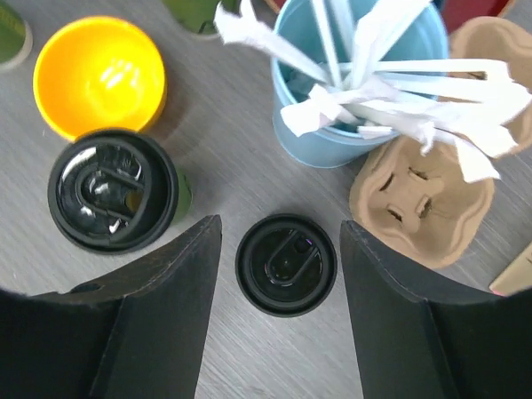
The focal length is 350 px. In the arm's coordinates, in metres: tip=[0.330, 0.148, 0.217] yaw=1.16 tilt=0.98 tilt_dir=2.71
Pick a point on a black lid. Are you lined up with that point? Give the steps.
Black lid: at (285, 263)
Spot straight below the gripper: (275, 224)
Error right in the image ≈ 0.010 m
Error up in the image ≈ -0.032 m
Image right, in the arm's axes = (cos(yaw), sin(yaw)) = (cos(1.16), sin(1.16)) = (0.399, 0.917)
Image up, in the arm's axes = (-sin(yaw), cos(yaw)) = (-0.917, 0.399)
Move = error right * image right + error up * image up = 0.010 * (0.399, 0.917) + (-0.032) * (-0.917, 0.399) = (0.033, -0.004) m
Target = tip + move = (0.330, 0.148) + (0.033, -0.004) = (0.363, 0.144) m
Distance to move = sqrt(0.033^2 + (-0.004)^2) = 0.033 m
Lined up (within 0.02 m)? 0.033 >= 0.02, so no
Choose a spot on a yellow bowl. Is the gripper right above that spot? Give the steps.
Yellow bowl: at (99, 74)
Spot straight below the gripper: (275, 224)
Error right in the image ≈ -0.169 m
Error up in the image ≈ 0.141 m
Image right, in the arm's axes = (cos(yaw), sin(yaw)) = (cos(1.16), sin(1.16)) = (0.399, 0.917)
Image up, in the arm's axes = (-sin(yaw), cos(yaw)) = (-0.917, 0.399)
Move = error right * image right + error up * image up = -0.169 * (0.399, 0.917) + 0.141 * (-0.917, 0.399) = (-0.197, -0.099) m
Target = tip + move = (0.330, 0.148) + (-0.197, -0.099) = (0.133, 0.049) m
Distance to move = sqrt((-0.197)^2 + (-0.099)^2) = 0.220 m
Lined up (within 0.02 m)? 0.220 >= 0.02, so no
